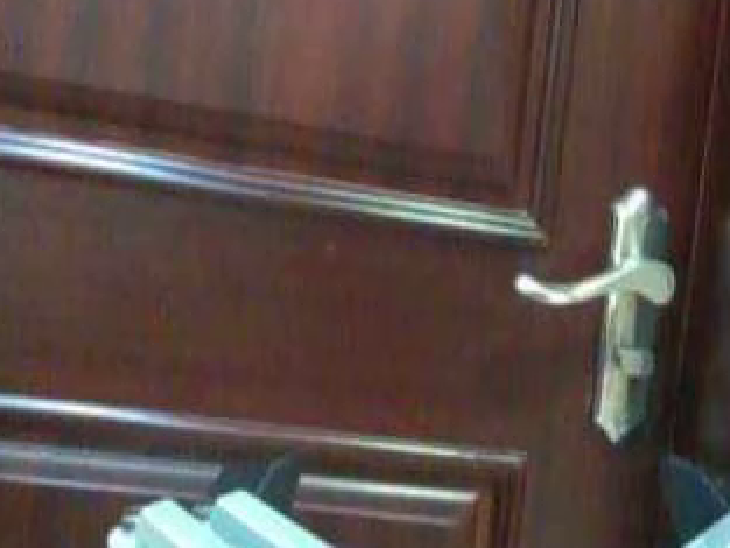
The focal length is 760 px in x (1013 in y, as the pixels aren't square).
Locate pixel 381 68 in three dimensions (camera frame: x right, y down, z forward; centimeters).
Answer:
(1.2, -10.8, 53.4)

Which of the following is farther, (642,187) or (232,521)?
(642,187)

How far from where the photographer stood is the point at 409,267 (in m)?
0.55

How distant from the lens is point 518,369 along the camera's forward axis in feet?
1.83

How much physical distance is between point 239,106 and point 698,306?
0.34 metres

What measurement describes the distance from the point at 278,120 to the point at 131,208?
108 mm

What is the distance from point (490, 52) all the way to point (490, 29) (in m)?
0.01

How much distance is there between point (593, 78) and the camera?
53.9 cm

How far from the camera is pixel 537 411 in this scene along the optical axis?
56.2 centimetres

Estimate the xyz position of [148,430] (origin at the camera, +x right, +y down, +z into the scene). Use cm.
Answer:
(-14.8, 8.0, 55.1)

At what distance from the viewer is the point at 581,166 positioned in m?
0.55

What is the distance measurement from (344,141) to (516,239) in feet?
0.44

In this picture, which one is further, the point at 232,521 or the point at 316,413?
the point at 316,413

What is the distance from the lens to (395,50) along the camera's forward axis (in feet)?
1.75

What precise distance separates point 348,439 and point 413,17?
9.07 inches

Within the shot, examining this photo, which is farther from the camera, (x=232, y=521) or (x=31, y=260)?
(x=31, y=260)

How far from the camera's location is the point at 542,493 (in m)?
0.57

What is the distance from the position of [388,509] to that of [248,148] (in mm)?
219

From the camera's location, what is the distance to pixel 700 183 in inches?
21.27

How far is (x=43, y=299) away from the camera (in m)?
0.54

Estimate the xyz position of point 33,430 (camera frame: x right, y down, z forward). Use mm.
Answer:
(-222, 78, 547)
